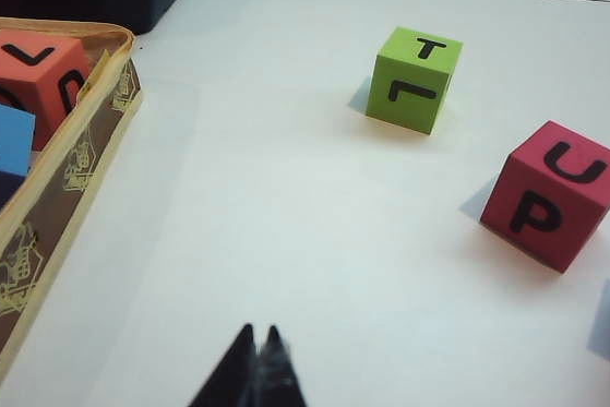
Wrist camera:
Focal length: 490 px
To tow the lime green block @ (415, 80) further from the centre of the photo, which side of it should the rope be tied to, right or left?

right

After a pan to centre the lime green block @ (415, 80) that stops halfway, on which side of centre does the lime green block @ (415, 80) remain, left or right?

right

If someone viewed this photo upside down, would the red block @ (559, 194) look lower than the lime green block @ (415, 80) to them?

no

